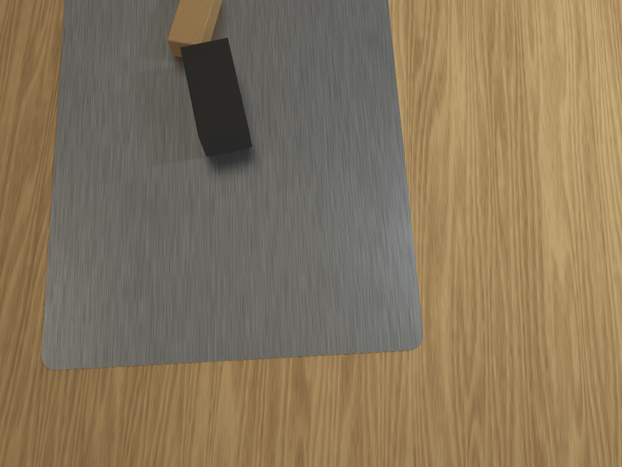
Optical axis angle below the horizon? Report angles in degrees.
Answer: 74
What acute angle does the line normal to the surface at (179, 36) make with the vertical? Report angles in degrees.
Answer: 1
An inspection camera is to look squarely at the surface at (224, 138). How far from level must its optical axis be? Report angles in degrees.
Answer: 0
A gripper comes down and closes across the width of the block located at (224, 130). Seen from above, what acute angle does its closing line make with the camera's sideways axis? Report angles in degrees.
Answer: 15
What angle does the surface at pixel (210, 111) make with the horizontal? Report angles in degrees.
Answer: 0
